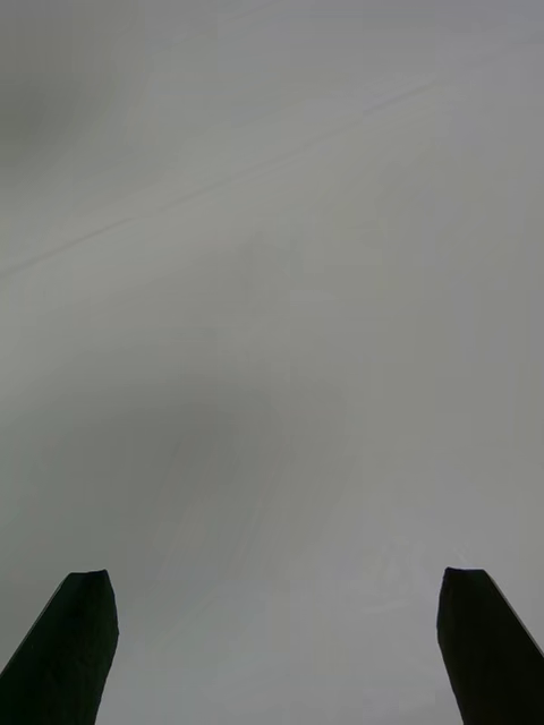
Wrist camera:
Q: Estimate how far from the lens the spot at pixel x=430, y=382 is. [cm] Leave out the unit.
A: 30.7
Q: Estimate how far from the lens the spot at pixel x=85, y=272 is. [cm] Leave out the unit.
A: 35.9
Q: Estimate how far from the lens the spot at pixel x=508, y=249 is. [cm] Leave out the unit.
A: 31.9
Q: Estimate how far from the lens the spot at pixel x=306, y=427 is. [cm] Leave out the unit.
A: 31.1
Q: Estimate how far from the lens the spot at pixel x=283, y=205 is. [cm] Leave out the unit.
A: 34.9
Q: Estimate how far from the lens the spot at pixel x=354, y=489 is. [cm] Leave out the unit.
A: 29.9
